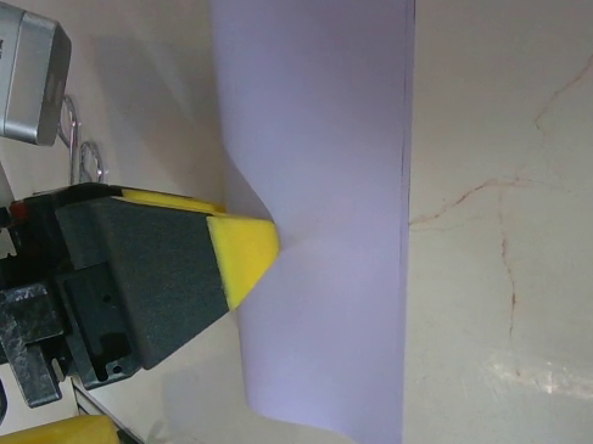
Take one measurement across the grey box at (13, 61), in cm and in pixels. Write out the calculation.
Physical size ≈ 4.3 cm
Edges: (1, 136), (23, 10)
Size in pixels = √((23 − 1)² + (136 − 10)²) = 128 px
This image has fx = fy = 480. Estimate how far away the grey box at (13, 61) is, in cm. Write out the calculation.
Distance = focal length × physical size ÷ size in pixels = 480 × 4.3 ÷ 128 = 16.1 cm
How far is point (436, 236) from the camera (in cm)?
15.7
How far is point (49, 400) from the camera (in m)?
0.160
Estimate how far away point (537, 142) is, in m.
0.126
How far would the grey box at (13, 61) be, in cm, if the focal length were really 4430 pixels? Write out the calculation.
Distance = focal length × physical size ÷ size in pixels = 4430 × 4.3 ÷ 128 = 148.8 cm
